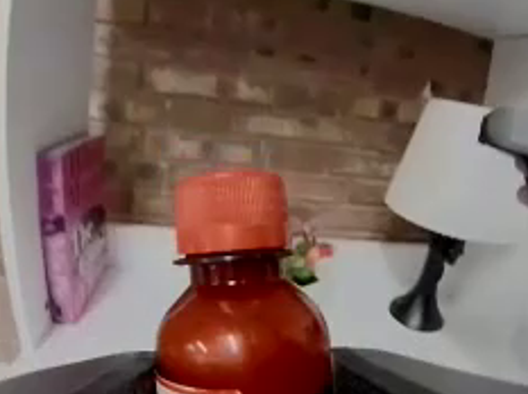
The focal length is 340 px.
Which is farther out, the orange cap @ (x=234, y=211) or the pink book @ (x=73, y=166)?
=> the pink book
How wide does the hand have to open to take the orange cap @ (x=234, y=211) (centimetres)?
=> 1.9 cm
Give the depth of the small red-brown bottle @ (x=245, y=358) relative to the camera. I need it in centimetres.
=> 7.1 cm
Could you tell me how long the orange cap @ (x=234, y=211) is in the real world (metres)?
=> 0.028 m
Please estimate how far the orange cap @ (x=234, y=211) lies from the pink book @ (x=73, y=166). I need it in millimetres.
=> 378 mm
